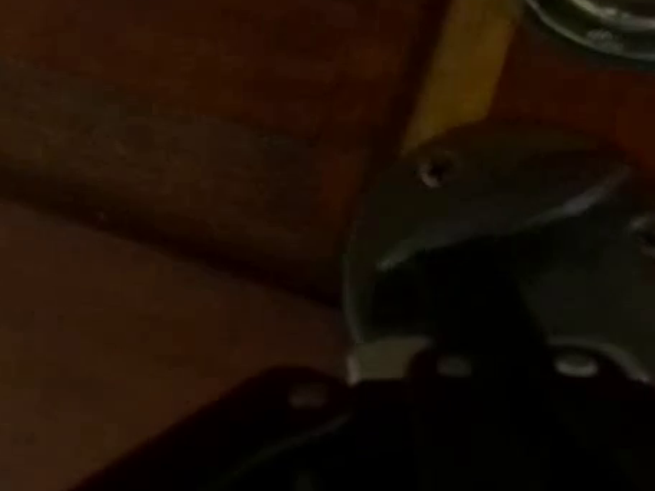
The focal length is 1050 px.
(1) What depth does the camera see pixel [23, 195] at in millimetres?
Solution: Estimated at 233mm.
(2) distance camera the round metal lock plate at [624, 284]
Measure in millimetres.
Solution: Roughly 182mm.
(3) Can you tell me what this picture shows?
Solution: It is a dim close-up of a reddish-brown wooden surface with a rounded metal plate screwed onto it, part of a shiny round metal fitting at the top right, and the dark gripper along the bottom.
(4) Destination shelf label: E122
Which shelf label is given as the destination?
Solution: The destination shelf label is E122.
(5) In this image, which is closer: pixel [151, 198] or pixel [43, 487]?
Solution: That's pixel [43, 487].
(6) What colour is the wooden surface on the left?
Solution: Dark reddish brown
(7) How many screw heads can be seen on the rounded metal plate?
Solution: Two screw heads can be seen on it, one of them at the right edge of the photo.
